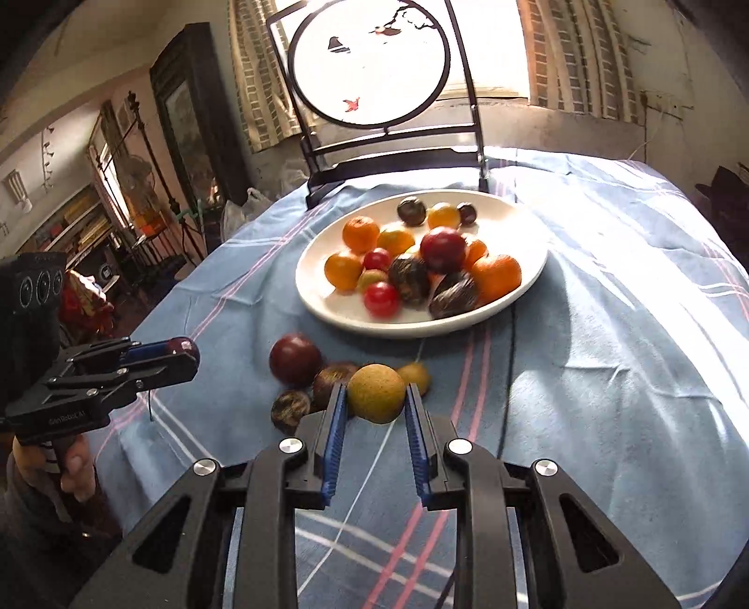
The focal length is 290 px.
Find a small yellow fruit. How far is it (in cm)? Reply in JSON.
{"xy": [375, 392], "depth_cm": 11.2}
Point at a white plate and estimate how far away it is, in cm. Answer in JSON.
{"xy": [508, 229], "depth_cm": 28.2}
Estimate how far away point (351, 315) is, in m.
0.26
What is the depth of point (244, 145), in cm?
133.9
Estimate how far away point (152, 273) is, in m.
2.61
